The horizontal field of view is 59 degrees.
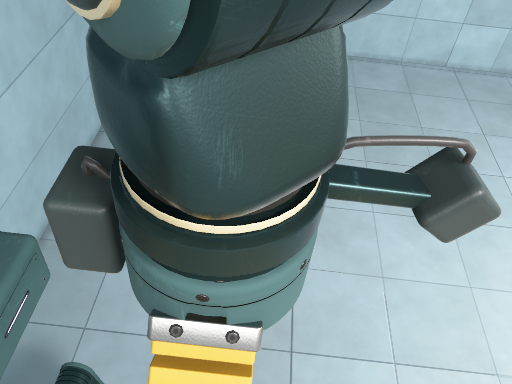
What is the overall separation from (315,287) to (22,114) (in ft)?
3.971

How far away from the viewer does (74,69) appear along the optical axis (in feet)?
6.244

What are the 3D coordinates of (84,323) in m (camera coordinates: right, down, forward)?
(-0.582, 0.446, 1.526)

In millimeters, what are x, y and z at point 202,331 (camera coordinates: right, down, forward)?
(-18, 46, 148)

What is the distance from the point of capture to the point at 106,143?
219.7cm

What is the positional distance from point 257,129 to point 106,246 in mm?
77

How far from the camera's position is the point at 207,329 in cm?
14.8

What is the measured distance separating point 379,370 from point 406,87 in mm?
1885

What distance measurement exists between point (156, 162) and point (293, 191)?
1.47 inches

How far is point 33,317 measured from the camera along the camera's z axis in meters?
1.527

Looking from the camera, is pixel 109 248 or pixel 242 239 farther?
pixel 109 248

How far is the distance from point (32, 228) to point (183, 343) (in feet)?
5.744

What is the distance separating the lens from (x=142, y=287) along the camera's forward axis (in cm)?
15.0

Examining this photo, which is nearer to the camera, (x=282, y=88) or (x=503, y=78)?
(x=282, y=88)

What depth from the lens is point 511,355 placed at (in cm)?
157.0

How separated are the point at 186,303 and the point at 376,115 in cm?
256.4

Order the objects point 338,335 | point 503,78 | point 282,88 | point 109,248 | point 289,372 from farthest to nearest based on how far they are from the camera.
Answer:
1. point 503,78
2. point 338,335
3. point 289,372
4. point 109,248
5. point 282,88

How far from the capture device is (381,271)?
5.848 ft

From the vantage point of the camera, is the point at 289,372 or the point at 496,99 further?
the point at 496,99

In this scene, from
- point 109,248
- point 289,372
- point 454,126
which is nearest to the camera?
point 109,248

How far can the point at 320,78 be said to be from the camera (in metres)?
0.116

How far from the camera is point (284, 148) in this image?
11.3cm

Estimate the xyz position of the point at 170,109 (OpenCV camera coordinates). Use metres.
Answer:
(-0.018, -0.017, 0.094)
